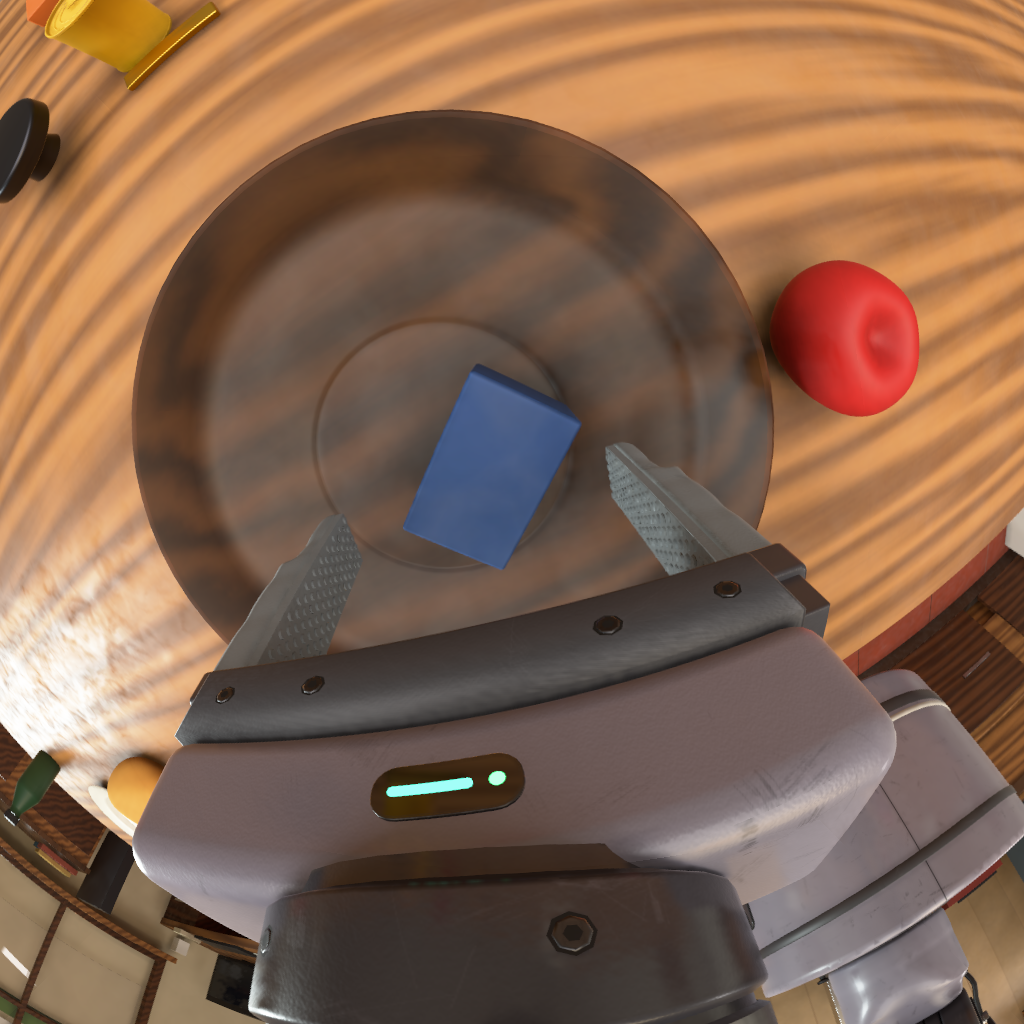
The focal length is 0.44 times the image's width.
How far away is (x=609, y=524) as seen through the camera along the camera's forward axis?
0.28 m

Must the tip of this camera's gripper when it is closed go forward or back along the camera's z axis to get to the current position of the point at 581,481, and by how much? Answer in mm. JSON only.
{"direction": "forward", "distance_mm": 87}

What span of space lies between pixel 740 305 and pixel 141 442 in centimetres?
32.7

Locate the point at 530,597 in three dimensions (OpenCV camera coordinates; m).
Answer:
(0.012, 0.056, 0.296)

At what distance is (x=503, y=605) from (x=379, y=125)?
0.938 ft

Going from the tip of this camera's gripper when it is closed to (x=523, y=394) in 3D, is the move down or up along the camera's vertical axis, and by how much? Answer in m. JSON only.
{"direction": "up", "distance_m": 0.051}

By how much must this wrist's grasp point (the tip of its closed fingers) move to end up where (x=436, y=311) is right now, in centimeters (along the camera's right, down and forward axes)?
(-2.8, -10.8, 4.7)

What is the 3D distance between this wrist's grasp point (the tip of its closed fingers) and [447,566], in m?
0.12

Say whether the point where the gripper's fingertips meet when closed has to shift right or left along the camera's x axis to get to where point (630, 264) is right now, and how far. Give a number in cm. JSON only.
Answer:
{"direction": "right", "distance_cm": 7.5}

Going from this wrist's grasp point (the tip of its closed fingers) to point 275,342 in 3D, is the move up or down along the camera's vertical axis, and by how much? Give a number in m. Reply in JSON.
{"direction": "up", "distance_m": 0.095}

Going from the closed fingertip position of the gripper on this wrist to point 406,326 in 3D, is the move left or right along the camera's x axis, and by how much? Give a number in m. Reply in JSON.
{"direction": "left", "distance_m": 0.045}

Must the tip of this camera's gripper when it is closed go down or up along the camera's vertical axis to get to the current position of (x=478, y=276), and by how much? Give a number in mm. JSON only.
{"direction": "up", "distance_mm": 123}

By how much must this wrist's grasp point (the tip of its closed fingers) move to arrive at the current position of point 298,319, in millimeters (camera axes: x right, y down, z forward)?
(-107, -106, 37)

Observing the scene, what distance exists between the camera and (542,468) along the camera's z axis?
217 mm

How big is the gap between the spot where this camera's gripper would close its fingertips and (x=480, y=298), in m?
0.12

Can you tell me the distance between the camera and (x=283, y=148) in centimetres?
19.2

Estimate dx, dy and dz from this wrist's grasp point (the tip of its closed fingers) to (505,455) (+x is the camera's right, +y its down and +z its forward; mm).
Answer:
(11, -24, 29)

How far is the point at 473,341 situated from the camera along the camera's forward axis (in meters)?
0.24

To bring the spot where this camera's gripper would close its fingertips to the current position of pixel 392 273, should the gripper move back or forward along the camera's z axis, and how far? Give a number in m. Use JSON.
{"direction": "forward", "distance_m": 0.032}

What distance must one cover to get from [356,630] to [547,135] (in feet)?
1.03
